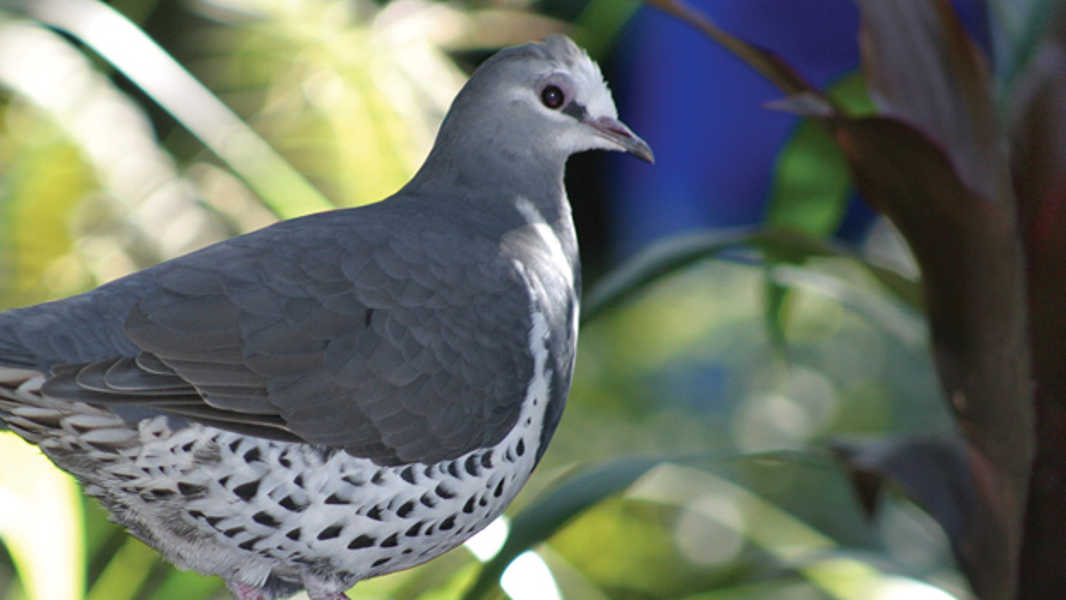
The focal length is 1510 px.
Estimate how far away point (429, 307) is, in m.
0.416
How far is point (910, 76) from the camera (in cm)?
55.6
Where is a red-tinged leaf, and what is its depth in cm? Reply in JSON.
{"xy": [924, 487], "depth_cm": 60.9}
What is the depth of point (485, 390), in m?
0.414
